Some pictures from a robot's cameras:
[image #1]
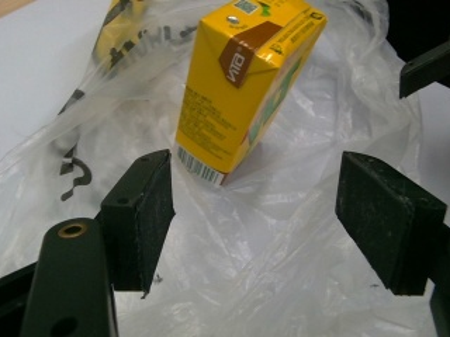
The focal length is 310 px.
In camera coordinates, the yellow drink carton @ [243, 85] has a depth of 13.5 centimetres.
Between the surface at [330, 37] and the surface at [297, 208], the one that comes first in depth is the surface at [297, 208].
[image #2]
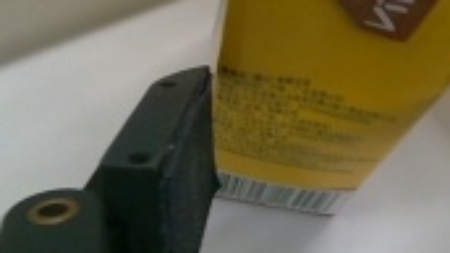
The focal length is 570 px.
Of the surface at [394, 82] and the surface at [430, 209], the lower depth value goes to the surface at [394, 82].
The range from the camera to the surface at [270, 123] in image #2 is 10.3 centimetres.
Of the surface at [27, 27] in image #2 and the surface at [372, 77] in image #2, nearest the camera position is the surface at [372, 77] in image #2.
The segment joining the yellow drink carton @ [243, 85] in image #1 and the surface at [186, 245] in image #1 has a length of 10.0 centimetres.
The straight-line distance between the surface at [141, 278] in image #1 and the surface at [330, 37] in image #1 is 28.8 centimetres.
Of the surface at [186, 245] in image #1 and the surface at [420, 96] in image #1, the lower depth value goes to the surface at [186, 245] in image #1.
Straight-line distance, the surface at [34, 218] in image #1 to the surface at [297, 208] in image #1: 16.2 centimetres.
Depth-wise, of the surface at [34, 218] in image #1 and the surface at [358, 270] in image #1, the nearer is the surface at [34, 218] in image #1.
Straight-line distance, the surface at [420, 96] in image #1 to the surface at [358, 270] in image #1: 22.1 centimetres.
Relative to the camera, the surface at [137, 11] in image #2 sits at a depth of 19.1 centimetres.
